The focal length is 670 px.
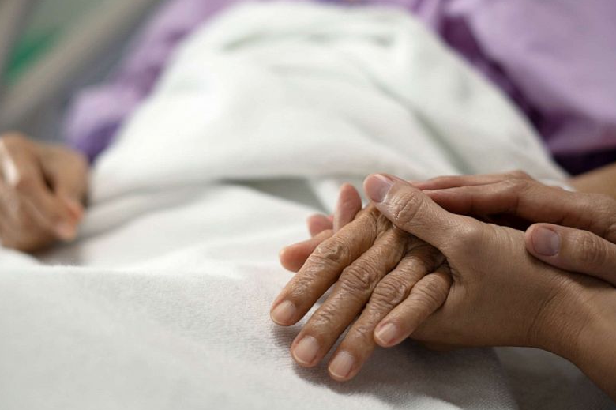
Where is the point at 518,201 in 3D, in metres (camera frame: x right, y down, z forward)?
(0.17, 0.00, 0.54)

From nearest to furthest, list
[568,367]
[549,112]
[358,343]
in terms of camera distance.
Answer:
[358,343] → [568,367] → [549,112]

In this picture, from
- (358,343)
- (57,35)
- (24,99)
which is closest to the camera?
(358,343)

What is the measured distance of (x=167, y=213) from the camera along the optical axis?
0.74 meters

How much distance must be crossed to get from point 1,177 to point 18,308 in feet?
1.50

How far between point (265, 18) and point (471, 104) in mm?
318

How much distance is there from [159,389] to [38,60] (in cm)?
109

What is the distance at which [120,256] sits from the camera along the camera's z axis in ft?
2.34

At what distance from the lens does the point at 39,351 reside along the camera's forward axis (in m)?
0.39

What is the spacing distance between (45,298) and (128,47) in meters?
1.17

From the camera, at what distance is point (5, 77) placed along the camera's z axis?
1.26 metres

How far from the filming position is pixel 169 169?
731 mm

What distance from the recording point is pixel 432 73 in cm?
80

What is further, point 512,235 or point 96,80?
point 96,80

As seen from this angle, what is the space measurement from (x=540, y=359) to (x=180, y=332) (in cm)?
32

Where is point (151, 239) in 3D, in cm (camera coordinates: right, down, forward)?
(-17, 4, 72)

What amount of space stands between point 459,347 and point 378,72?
0.39 m

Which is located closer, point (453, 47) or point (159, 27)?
point (453, 47)

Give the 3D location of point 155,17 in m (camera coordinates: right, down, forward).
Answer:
(-0.33, -0.41, 1.45)

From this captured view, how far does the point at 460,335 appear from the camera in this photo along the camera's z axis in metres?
0.51

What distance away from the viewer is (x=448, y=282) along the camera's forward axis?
0.50 metres

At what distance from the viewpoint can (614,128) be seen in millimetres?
842

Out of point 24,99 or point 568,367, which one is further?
point 24,99
